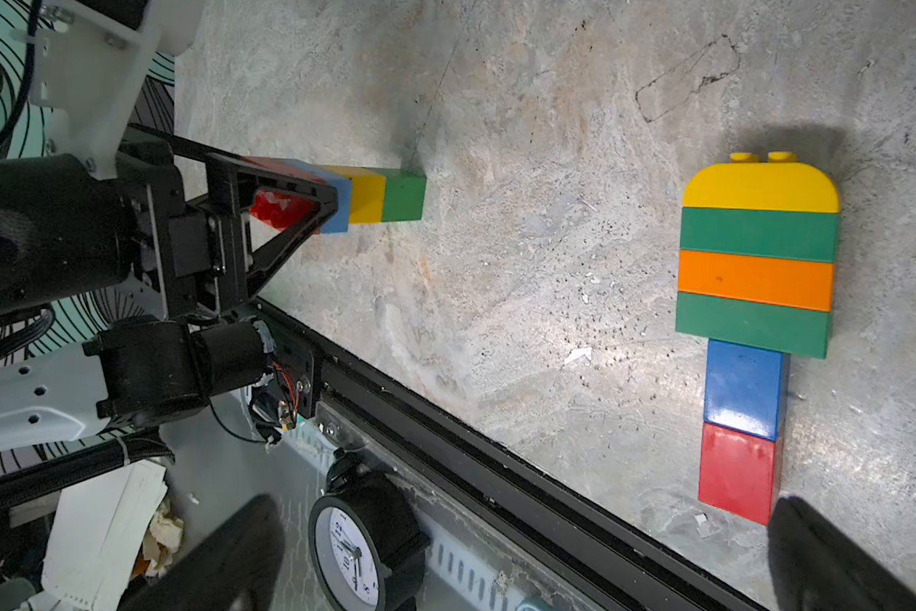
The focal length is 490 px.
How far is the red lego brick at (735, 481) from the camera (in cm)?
22.9
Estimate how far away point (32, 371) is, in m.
0.36
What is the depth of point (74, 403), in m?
0.37
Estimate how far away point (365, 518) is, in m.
0.39
